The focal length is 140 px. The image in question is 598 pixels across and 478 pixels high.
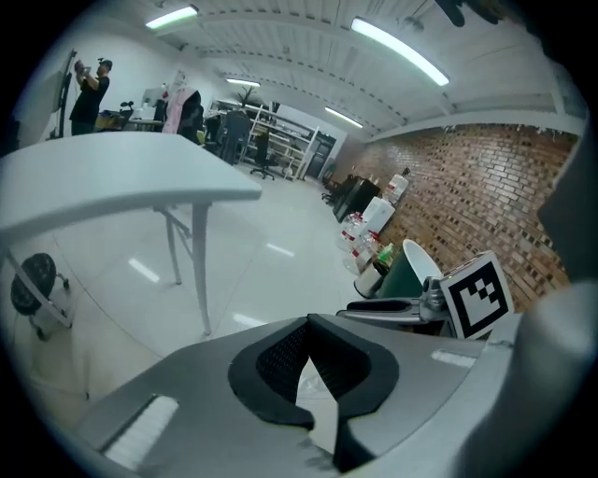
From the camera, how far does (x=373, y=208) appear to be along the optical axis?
194.7cm

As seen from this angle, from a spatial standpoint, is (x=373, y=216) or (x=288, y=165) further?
(x=288, y=165)

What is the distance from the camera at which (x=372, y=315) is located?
0.496 feet

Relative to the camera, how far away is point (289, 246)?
140.2 cm

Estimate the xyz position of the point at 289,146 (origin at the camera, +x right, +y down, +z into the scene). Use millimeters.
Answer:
(-416, -2899, 3841)

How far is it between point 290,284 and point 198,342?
674mm

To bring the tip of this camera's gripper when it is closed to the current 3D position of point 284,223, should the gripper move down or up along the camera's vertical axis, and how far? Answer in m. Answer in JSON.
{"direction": "up", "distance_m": 0.269}

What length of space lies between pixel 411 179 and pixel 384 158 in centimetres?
133.2

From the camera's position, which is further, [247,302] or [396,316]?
[247,302]

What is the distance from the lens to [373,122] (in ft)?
10.271

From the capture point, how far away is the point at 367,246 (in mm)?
1374

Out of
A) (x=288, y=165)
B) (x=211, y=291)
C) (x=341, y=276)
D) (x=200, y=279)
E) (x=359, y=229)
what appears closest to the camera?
(x=200, y=279)

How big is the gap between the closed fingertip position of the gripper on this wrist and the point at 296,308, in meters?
0.847

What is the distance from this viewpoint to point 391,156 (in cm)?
237.2

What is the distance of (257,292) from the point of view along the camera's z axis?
834 millimetres

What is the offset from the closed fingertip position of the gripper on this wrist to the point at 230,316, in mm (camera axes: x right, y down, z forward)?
(-387, 343, 530)

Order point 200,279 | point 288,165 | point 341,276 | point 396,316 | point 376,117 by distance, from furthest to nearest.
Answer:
point 288,165 > point 376,117 > point 341,276 > point 200,279 > point 396,316

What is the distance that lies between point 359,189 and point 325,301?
2.202 m

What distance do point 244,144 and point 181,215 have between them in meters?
1.818

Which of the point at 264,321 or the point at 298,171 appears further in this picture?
the point at 298,171

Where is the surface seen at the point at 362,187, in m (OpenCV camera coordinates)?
(1.105, -0.997, 2.429)

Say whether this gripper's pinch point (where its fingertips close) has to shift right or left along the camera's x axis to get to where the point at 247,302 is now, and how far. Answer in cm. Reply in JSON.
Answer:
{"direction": "left", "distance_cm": 32.9}

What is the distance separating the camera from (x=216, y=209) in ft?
4.497

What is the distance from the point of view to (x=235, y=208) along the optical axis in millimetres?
1560

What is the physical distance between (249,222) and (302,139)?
3.656 metres

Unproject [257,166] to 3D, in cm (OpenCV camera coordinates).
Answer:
(-142.8, -233.4, 403.8)

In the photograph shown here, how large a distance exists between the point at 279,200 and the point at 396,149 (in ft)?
8.509
